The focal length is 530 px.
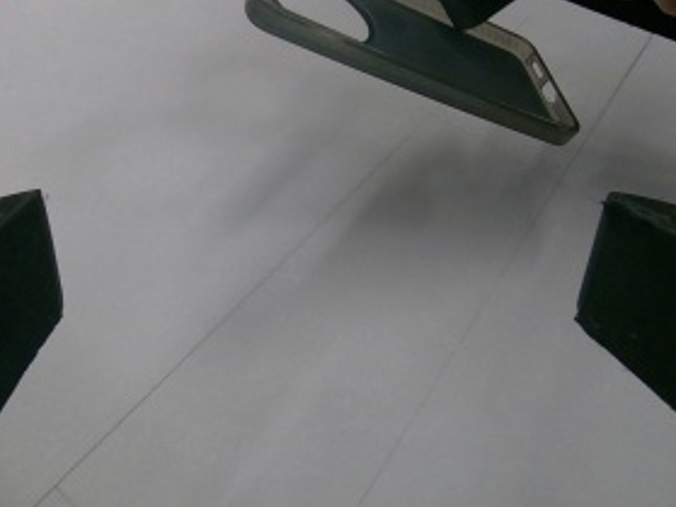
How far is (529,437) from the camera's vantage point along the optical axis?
0.235 metres

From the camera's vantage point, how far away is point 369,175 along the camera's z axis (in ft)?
1.037

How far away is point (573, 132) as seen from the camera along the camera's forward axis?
0.854ft

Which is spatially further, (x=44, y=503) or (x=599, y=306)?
(x=44, y=503)

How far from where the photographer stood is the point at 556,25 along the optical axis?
47.5cm

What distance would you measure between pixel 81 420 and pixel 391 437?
126 millimetres

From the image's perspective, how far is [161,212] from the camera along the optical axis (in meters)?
0.270

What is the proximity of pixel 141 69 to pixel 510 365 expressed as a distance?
28.8 centimetres

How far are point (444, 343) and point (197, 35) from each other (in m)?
0.279

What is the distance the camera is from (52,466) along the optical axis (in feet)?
0.612

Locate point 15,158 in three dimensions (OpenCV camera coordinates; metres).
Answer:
(-0.178, -0.052, 0.273)

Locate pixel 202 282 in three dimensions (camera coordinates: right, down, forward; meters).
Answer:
(-0.066, 0.014, 0.249)

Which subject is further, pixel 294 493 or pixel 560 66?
pixel 560 66

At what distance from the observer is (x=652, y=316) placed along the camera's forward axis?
3.21 inches

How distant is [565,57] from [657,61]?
0.277 feet

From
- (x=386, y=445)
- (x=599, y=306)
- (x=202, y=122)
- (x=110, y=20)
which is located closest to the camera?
(x=599, y=306)

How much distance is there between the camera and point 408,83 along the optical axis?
22.2 centimetres

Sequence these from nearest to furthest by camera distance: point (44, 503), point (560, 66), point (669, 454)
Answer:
point (44, 503) < point (669, 454) < point (560, 66)

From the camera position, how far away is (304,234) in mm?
280

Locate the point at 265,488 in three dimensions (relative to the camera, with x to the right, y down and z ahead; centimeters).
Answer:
(-2.8, 9.0, 19.9)

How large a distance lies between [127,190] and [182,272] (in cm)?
6.3

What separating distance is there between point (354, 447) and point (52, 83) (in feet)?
0.926

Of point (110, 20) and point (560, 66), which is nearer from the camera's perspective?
point (110, 20)
